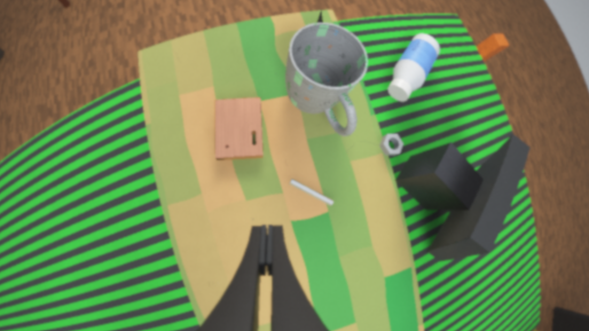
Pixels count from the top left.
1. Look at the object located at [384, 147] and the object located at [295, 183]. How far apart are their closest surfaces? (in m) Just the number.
0.09
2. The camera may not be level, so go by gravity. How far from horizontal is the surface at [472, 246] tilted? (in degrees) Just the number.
89
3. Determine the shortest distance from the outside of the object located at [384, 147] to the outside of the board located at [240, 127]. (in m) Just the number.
0.15
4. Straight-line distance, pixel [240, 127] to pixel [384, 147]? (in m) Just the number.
0.18
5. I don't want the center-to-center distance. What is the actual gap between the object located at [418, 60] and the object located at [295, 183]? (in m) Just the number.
0.17
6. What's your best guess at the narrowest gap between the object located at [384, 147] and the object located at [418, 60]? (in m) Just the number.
0.05
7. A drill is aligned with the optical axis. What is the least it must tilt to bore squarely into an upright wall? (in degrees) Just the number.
78
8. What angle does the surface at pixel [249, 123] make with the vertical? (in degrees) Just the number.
90
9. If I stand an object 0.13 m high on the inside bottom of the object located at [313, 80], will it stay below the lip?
No.
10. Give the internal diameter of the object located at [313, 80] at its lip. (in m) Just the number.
0.08
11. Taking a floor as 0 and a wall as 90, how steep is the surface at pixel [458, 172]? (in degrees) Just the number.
0
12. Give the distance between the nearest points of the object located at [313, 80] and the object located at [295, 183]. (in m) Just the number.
0.07
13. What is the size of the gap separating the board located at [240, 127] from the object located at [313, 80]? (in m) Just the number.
0.03
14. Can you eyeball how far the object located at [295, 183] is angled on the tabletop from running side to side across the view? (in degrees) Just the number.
27
